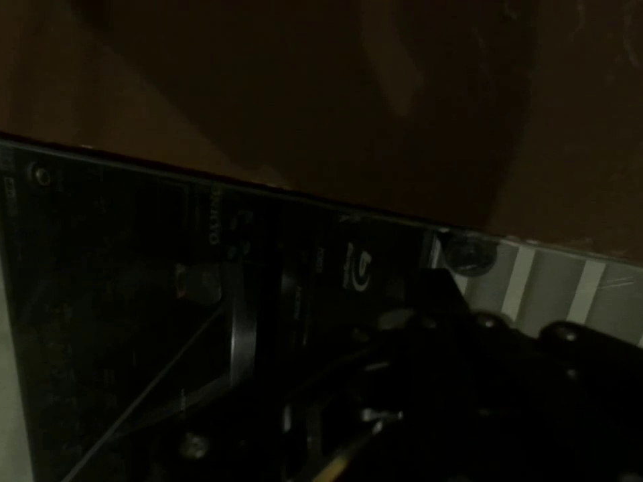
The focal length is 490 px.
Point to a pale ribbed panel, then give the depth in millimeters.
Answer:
(553, 288), 276 millimeters

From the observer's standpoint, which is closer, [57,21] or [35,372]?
[57,21]

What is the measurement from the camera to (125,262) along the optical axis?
26.3 centimetres

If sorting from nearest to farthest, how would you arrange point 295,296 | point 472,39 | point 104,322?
point 472,39 < point 295,296 < point 104,322

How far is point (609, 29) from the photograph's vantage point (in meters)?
0.122

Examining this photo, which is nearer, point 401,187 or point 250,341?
point 401,187

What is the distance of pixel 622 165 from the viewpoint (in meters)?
0.130

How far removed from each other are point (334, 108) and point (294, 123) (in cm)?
1.4

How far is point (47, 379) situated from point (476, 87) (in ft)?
1.009

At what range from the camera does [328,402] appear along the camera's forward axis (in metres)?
0.113

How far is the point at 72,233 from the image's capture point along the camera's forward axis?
0.267 meters

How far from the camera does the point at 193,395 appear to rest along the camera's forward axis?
0.283 m

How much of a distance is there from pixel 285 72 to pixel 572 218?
9.6 cm

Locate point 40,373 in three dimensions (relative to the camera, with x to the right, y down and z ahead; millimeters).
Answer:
(-175, 83, 314)

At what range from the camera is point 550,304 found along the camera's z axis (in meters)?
0.279

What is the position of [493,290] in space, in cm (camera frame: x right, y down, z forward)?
(10.2, 2.9, 28.7)

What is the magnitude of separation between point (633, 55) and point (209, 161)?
0.423 feet

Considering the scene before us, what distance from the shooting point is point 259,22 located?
0.150 meters
